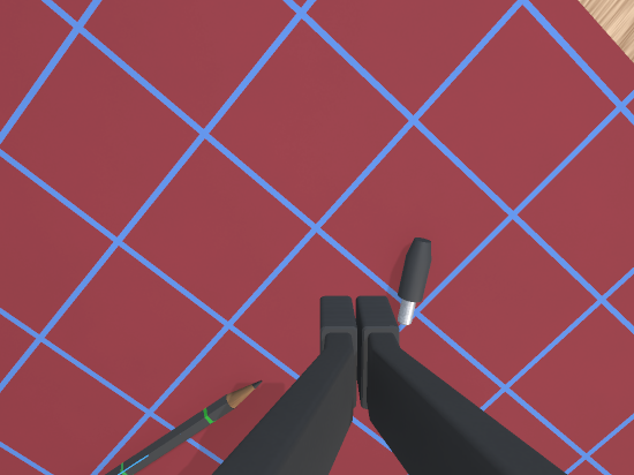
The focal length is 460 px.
How far away from the viewer does the plug seen at (414, 278) sit? Answer in a sentence.
Answer:
Its depth is about 6.6 in.
What depth would a depth sensor at the camera report for the pencil seen at (155, 451)? Tell me briefly.
Answer:
About 7.5 in.
What depth does the camera see the point at (174, 121) at? Tell me briefly.
Answer:
6.3 in.
What distance is the point at (296, 97) from the camera at? Answer in a sentence.
Answer:
I'd estimate 6.3 in.
Say the depth of the point at (208, 201). Tell me briefly.
Answer:
About 6.7 in from the camera.
What depth does the camera see the point at (231, 78) at? Tell me briefly.
Answer:
Around 6.2 in.
